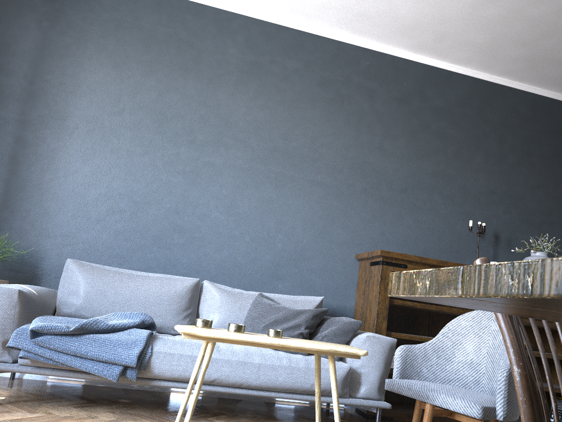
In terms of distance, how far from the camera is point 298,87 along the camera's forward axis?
3.97 metres

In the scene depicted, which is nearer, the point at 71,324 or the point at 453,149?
the point at 71,324

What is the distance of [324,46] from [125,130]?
1.78m

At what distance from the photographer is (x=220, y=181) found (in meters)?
3.69

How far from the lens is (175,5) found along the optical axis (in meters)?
3.81

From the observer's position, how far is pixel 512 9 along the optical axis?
3.52 metres

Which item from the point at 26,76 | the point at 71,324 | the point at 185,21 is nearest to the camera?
the point at 71,324

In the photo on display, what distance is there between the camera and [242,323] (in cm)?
317

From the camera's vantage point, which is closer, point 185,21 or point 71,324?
point 71,324

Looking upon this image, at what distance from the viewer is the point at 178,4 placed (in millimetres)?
3822

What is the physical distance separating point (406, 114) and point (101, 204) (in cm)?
259

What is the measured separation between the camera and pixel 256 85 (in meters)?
3.88

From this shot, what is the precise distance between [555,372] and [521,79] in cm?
258

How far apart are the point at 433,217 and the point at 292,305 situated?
5.09 ft

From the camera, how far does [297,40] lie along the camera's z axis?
4.02m

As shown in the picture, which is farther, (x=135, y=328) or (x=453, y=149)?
(x=453, y=149)

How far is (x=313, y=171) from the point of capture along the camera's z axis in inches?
153

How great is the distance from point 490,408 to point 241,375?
123 centimetres

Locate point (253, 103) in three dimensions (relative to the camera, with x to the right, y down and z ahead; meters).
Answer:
(-0.22, -0.92, 3.85)

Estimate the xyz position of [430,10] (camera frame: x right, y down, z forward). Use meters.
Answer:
(1.12, -1.56, 3.65)

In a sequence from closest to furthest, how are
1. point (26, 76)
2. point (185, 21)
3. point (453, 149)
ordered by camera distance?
point (26, 76) → point (185, 21) → point (453, 149)

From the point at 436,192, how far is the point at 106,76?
2.78m

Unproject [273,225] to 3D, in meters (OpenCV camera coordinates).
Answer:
(-0.06, 0.05, 3.74)
